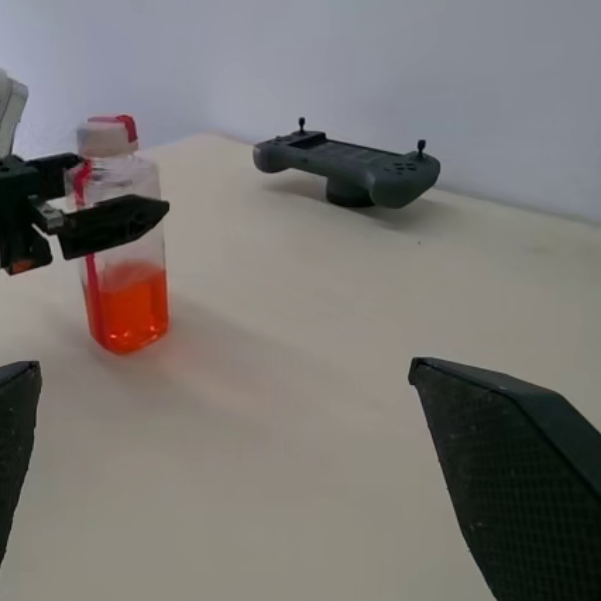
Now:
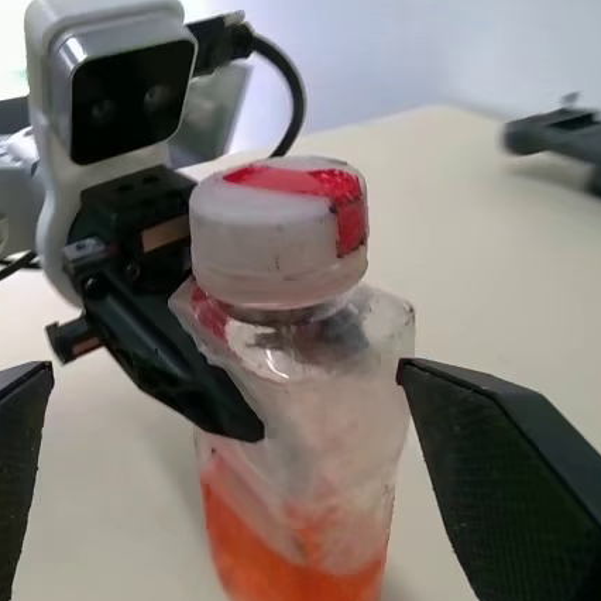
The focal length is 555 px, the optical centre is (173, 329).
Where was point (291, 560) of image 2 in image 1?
moved
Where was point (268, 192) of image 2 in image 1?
moved
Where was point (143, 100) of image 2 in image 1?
moved
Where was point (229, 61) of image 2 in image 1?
moved
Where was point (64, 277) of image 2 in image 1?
moved
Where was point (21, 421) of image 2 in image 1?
on the gripper
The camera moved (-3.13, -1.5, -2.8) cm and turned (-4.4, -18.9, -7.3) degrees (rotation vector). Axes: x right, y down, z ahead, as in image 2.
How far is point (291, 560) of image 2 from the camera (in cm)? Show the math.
In image 1: it moved, so can't triangulate
Estimated depth ≈ 16.7 cm
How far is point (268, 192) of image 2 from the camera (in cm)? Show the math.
In image 1: it moved, so can't triangulate
Estimated depth ≈ 11.1 cm
